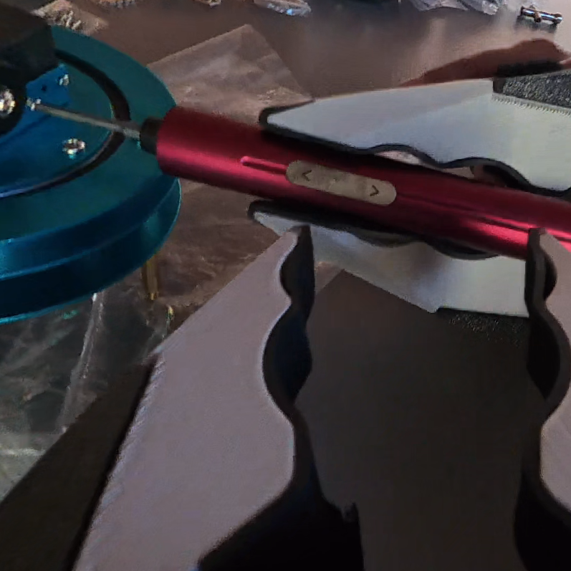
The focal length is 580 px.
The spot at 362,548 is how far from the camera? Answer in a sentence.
Its depth is about 7.4 inches.

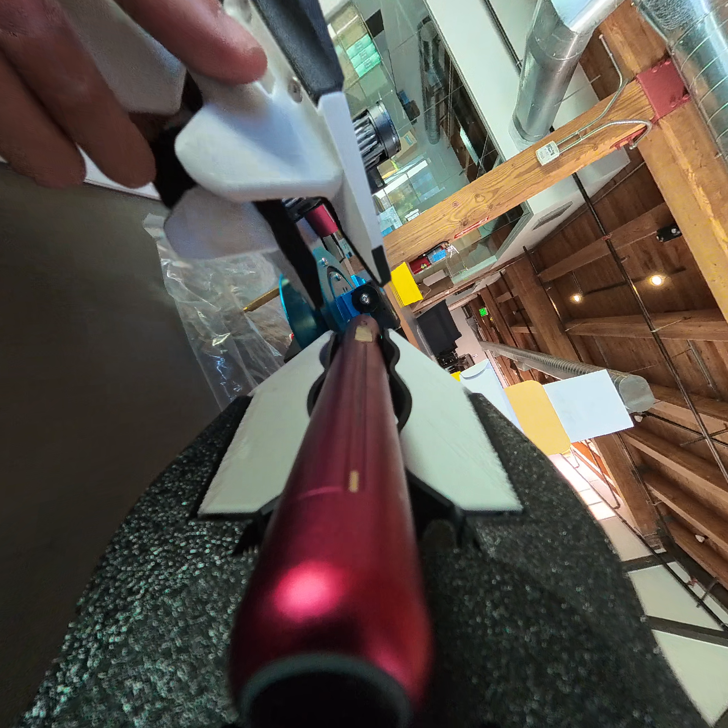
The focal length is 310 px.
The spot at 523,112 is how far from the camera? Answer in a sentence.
Its depth is about 122.1 inches.

